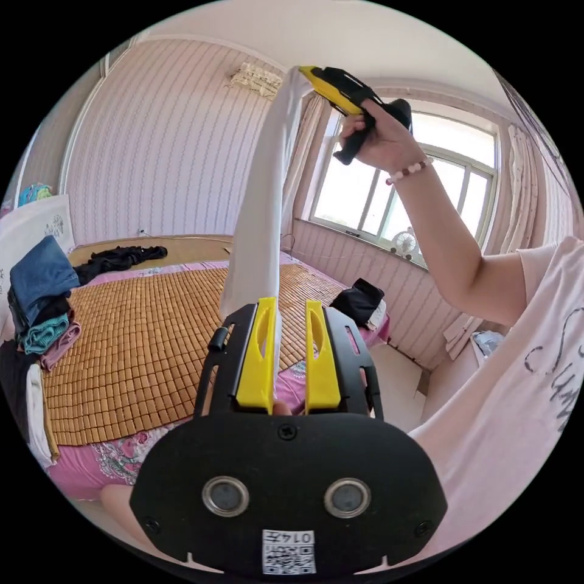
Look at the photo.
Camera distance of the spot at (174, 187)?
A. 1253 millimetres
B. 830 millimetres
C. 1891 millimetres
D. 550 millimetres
A
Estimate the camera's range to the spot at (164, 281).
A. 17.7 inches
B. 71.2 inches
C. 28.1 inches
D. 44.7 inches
C
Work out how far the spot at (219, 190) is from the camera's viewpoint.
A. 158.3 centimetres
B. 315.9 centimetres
A
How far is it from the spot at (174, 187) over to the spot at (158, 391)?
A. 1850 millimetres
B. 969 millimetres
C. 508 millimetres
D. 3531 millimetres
A
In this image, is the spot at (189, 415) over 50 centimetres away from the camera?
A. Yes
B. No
B
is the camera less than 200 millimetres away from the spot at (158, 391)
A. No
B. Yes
A
